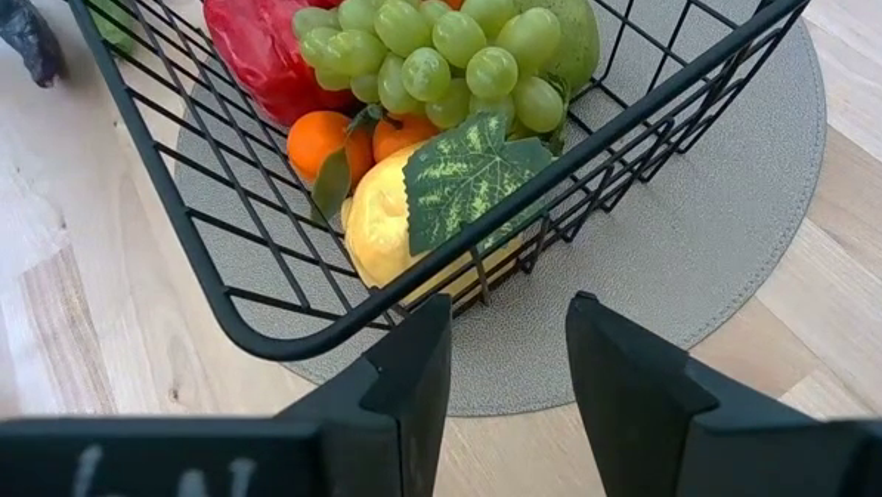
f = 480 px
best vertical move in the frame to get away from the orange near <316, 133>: down
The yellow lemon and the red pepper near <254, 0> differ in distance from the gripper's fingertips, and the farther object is the red pepper.
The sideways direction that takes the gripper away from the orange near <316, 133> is right.
